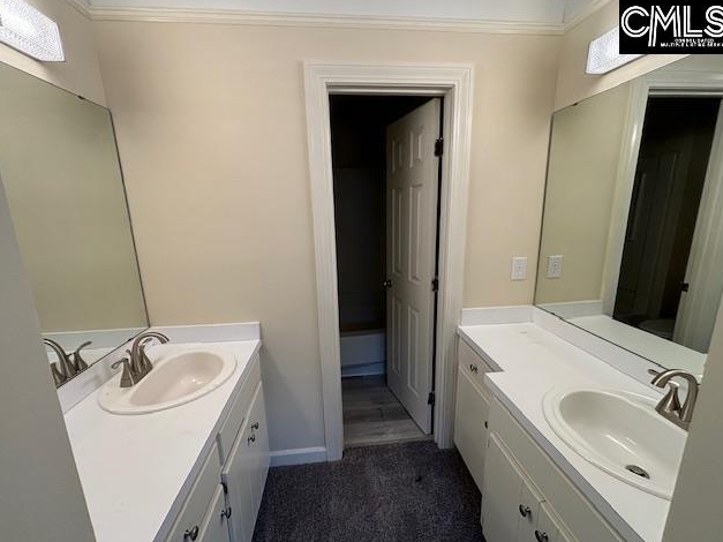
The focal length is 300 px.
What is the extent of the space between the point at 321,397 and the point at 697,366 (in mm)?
1581

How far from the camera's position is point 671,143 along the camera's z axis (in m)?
1.07

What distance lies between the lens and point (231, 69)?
1.37 metres

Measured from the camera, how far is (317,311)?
161 centimetres

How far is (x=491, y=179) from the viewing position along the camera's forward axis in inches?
62.2

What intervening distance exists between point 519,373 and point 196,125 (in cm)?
179

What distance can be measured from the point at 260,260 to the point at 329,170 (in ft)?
1.88

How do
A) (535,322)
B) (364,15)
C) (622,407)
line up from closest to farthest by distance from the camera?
(622,407) → (364,15) → (535,322)

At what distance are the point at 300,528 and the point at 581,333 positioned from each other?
1.62m

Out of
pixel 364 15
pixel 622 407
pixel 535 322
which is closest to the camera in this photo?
pixel 622 407

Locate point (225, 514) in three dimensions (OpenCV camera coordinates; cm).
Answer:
(-47, 84, 104)

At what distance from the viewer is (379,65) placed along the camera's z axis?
141 centimetres

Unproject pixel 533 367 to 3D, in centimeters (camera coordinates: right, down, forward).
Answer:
(73, 41, 128)

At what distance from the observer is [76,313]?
1.15 meters

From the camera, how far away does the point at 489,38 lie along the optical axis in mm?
1438

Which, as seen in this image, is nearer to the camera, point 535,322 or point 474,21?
point 474,21

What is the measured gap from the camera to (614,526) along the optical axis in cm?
69

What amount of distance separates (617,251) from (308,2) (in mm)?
1728

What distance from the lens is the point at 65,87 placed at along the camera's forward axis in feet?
3.85

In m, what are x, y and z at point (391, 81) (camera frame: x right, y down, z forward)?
(0.14, -0.89, 1.42)

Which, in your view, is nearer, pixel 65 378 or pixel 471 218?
pixel 65 378

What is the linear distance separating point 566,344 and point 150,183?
214cm

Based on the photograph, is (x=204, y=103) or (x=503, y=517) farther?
(x=204, y=103)
